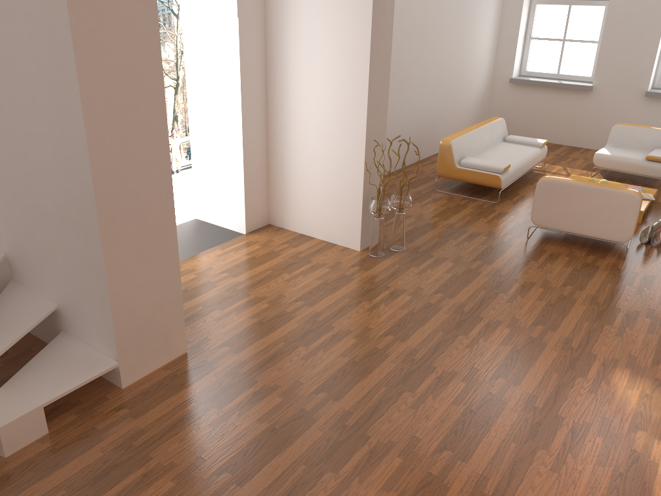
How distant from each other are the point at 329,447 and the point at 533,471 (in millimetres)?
1037

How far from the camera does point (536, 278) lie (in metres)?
4.93

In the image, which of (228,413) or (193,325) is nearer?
(228,413)

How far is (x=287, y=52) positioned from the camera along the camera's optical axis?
5.13 meters

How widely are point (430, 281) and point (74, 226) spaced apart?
2830 millimetres

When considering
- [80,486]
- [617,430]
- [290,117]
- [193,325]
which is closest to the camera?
[80,486]

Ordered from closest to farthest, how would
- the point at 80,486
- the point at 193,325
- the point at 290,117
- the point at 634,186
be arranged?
the point at 80,486 < the point at 193,325 < the point at 290,117 < the point at 634,186

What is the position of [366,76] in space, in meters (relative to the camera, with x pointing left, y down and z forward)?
(-0.30, -1.42, 4.74)

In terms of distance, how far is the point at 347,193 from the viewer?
17.2 feet

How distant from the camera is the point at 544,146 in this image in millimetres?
8043

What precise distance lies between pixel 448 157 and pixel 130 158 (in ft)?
15.1

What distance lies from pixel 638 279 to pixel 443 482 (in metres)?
3.14

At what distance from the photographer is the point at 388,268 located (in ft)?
16.5

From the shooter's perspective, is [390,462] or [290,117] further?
[290,117]

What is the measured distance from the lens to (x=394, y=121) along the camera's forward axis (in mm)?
7554

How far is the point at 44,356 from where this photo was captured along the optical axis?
3362mm

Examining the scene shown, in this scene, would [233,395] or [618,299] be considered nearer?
[233,395]

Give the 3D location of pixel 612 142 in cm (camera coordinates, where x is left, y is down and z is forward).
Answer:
(-399, -149, 808)

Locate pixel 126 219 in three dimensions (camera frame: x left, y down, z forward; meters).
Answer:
(1.11, -0.16, 3.11)

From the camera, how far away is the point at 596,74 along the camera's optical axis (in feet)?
29.8

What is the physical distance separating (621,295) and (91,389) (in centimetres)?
402

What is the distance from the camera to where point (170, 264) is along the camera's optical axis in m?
3.45

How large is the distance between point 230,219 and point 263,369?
8.03 ft
